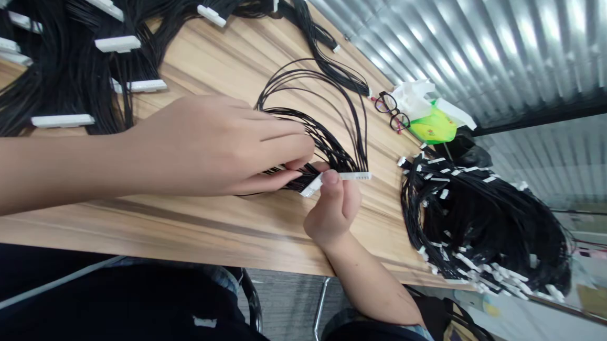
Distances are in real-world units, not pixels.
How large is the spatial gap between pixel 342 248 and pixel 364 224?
0.146 metres

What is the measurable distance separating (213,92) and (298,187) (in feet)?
0.592

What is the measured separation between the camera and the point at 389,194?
38.2 centimetres

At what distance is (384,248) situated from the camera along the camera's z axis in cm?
33.7

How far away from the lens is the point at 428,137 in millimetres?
496

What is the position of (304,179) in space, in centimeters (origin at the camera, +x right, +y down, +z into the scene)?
(0.1, 1.0, 14.9)

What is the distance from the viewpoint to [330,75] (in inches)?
12.64

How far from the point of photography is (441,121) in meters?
0.455

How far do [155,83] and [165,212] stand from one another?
0.164 m

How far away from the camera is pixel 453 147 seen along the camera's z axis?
0.558 metres

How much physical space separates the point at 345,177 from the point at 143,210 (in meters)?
0.185

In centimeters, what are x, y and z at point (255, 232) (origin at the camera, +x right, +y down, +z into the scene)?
(-5.6, 9.7, 18.8)

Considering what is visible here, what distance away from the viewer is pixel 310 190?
0.458 ft

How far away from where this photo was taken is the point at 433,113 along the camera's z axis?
0.437 metres

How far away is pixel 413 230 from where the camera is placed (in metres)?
0.394

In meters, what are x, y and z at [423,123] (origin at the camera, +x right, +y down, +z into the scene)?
(0.287, -0.152, 0.456)
